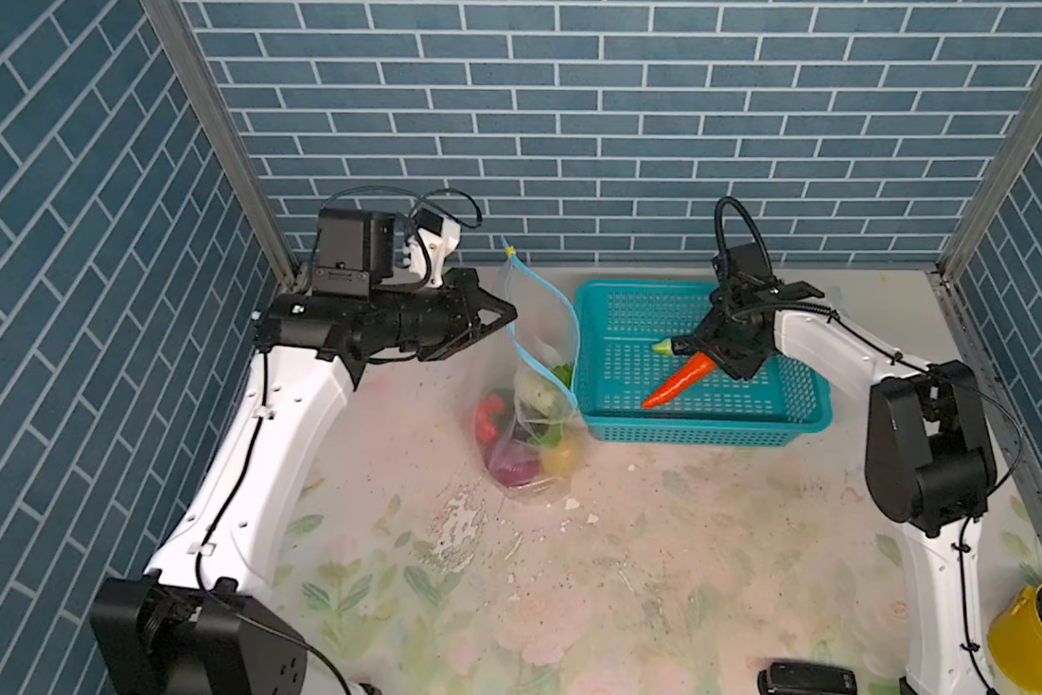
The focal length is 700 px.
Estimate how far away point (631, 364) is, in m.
1.101
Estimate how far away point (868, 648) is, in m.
0.837
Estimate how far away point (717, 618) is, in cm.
85.7
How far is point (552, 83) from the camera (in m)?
0.998
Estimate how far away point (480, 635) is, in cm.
84.0
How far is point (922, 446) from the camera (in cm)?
59.0
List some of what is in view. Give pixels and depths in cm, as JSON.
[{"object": "purple onion toy", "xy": [513, 463], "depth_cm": 91.8}, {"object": "clear zip top bag", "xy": [538, 440], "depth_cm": 83.8}, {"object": "yellow potato toy", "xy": [564, 454], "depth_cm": 91.2}, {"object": "yellow pencil cup", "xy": [1030, 648], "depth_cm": 74.3}, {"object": "black stapler", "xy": [785, 680], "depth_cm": 77.3}]
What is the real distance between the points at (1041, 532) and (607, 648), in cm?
61.2
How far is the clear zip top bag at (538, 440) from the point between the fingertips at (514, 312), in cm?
17.0
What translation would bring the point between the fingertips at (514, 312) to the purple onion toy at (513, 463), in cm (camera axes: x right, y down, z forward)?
-1.9, 19.5, 15.5
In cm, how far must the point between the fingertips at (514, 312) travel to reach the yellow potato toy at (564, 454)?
24.0
